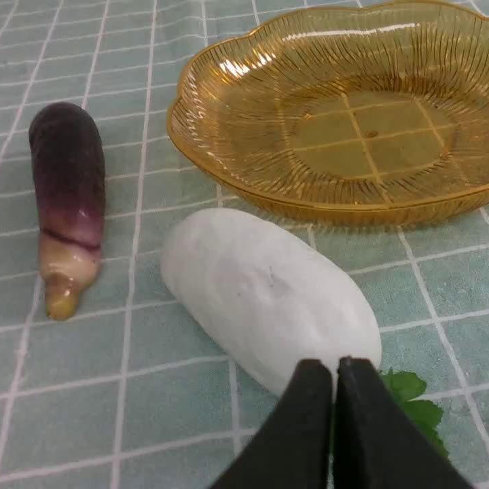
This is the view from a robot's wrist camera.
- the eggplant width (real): 3 centimeters
